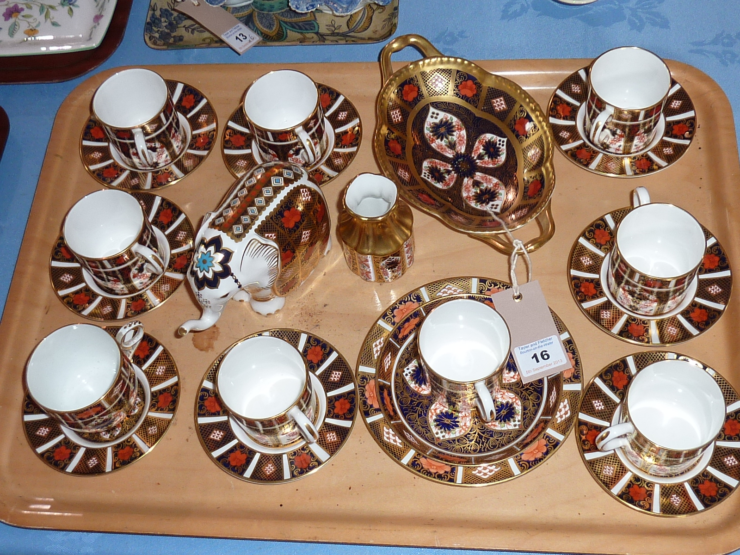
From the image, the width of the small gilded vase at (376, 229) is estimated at 53 mm.
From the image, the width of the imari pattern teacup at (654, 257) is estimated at 61 mm.
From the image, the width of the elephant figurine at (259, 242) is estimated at 77 mm.
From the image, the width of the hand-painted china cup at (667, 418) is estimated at 67 mm.
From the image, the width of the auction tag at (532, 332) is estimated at 32 mm.
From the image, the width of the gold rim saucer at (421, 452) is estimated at 149 mm.
